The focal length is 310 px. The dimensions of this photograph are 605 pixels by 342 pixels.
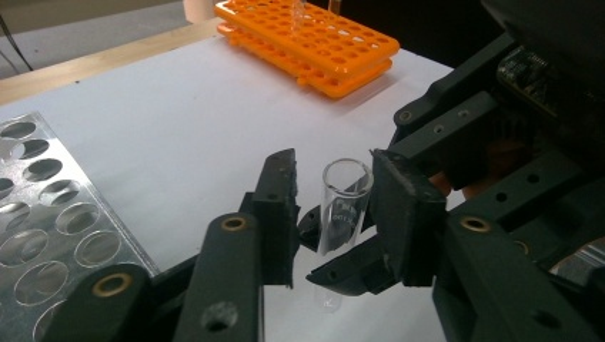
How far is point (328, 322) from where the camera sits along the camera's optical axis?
0.655 ft

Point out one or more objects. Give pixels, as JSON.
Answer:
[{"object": "clear glass test tube", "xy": [343, 214]}]

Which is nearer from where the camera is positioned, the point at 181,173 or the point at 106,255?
the point at 106,255

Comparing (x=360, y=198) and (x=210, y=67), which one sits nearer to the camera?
(x=360, y=198)

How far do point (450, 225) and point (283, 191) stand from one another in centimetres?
4.2

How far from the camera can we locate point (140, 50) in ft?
1.54

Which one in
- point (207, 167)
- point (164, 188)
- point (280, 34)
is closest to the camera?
point (164, 188)

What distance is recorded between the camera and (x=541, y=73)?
4.17 inches

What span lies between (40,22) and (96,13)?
7.72 inches

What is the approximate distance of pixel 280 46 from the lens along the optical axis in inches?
14.85

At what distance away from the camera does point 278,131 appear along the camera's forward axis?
1.075 feet

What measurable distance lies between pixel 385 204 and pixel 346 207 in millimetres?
15

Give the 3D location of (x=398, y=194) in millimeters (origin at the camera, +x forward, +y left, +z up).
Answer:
(85, -26, -6)

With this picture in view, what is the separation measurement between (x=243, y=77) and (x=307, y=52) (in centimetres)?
9.3

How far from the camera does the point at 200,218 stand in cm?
24.7

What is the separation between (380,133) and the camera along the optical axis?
13.32 inches

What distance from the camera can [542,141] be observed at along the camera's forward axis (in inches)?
4.14

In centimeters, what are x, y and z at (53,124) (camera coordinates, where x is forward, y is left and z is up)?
(31.1, 25.2, 4.7)
